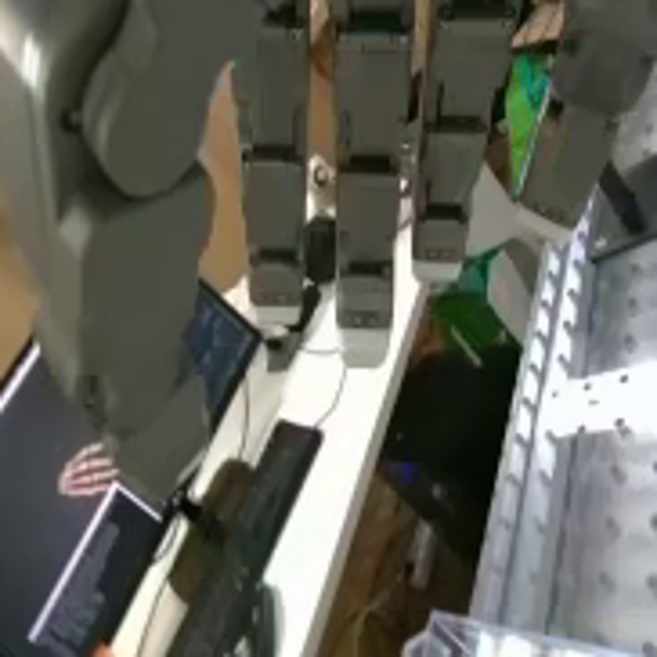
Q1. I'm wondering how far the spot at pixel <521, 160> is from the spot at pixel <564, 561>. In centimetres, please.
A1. They're about 191.9 cm apart.

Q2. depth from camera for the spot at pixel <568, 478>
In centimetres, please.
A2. Close to 31.7 cm.

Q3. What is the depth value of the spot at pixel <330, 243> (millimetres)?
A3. That's 1075 mm.

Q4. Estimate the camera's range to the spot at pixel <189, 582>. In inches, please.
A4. Estimated at 33.7 in.

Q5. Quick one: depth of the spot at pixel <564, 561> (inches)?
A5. About 11.5 in.

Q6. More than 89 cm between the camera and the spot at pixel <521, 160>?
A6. yes

